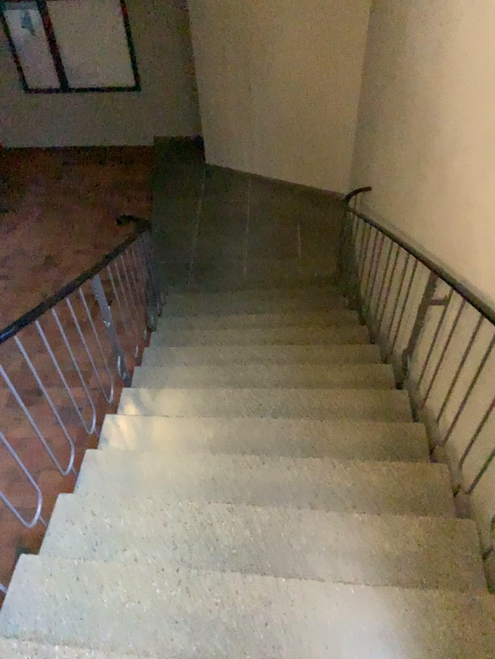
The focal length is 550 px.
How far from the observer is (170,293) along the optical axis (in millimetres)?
4949

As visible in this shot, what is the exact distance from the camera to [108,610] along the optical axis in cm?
173

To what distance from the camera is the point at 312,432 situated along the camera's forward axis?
9.00ft

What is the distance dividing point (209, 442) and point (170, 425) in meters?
0.30

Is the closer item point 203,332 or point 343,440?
point 343,440

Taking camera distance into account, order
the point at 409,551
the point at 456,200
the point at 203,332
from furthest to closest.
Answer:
the point at 203,332, the point at 456,200, the point at 409,551

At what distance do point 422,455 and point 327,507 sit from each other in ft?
2.08

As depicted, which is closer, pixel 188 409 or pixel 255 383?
pixel 188 409

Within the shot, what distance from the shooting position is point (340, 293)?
4824mm

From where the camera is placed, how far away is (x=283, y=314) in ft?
14.7

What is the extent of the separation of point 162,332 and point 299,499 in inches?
87.8

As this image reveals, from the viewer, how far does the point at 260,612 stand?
1.71 meters

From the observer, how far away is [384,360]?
11.5 ft

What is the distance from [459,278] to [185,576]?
5.61 ft

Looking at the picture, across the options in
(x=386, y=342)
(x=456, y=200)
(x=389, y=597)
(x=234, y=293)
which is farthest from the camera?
(x=234, y=293)

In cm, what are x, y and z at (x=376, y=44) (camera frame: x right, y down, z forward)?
(107, -230, 452)

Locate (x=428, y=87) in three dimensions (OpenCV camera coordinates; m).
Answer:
(1.00, -1.30, 3.02)

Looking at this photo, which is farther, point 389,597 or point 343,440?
point 343,440

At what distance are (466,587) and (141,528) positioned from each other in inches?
45.5

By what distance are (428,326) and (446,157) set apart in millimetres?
852

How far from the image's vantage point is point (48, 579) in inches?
71.2

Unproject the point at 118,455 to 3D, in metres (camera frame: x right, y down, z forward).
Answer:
(-0.60, 0.63, 2.59)

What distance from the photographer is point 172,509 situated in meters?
2.18
